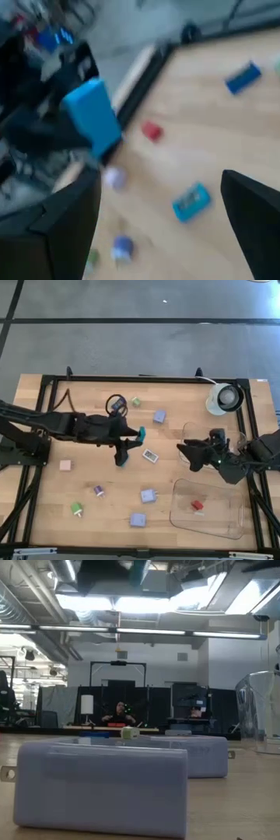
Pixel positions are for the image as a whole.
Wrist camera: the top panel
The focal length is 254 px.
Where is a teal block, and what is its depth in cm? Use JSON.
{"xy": [93, 116], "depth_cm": 21.9}
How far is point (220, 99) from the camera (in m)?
0.511
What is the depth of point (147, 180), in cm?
53.8
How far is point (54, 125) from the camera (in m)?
0.234
